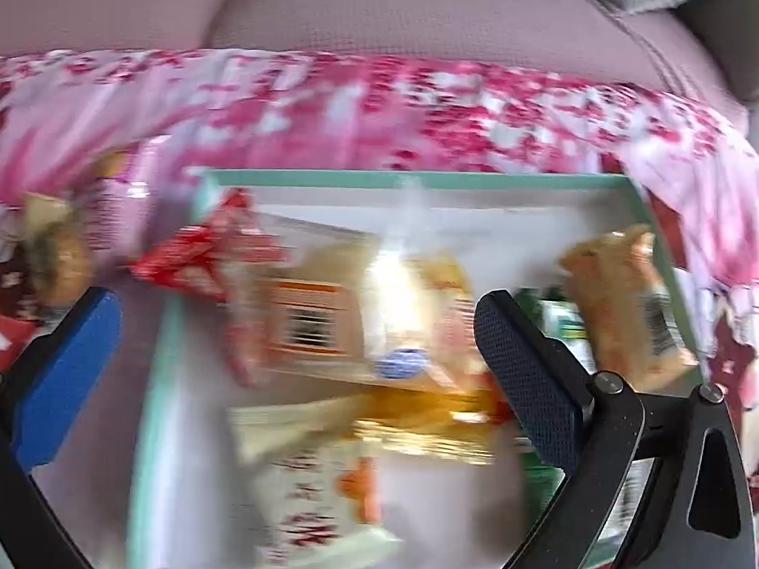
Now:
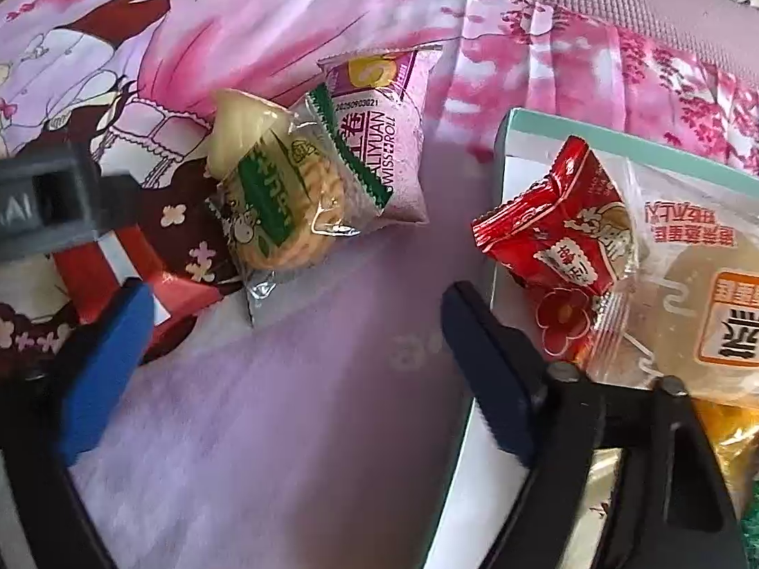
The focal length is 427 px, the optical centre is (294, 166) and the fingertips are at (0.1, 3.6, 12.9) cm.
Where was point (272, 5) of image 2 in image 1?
[75, 108]
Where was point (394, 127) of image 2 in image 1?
[118, 202]
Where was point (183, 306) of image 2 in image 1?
[18, 336]
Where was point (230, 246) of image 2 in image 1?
[36, 295]
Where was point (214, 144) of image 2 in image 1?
[25, 229]
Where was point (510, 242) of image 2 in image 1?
[163, 273]
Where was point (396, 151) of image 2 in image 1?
[118, 219]
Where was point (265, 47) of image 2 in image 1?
[68, 146]
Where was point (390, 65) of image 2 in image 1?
[122, 157]
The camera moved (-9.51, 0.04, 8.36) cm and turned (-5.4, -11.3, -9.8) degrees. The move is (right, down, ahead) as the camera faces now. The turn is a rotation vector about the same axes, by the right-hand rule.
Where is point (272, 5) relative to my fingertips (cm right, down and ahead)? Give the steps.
Same point in image 1: (75, 108)
Lens distortion: too large to triangulate
Estimated depth ≈ 28.2 cm
Right of the camera ≈ -1.5 cm
Down from the camera ≈ -11.2 cm
From the fingertips = (right, down, depth) - fingertips = (-1.5, -11.2, 28.2) - (0.1, 3.6, 12.9) = (-1.6, -14.8, 15.3) cm
Between the fingers? no
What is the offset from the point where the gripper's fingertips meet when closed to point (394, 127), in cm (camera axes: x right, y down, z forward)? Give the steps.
Same point in image 1: (118, 202)
Lens distortion: too large to triangulate
Estimated depth ≈ 16.8 cm
Right of the camera = (x - centre x) × depth / focal length = (394 - 294) × 16.8 / 427 = 3.9 cm
Down from the camera = (y - centre y) × depth / focal length = (127 - 166) × 16.8 / 427 = -1.5 cm
From the fingertips = (right, down, depth) - fingertips = (3.9, -1.5, 16.8) - (0.1, 3.6, 12.9) = (3.8, -5.1, 3.9) cm
Between the fingers? no
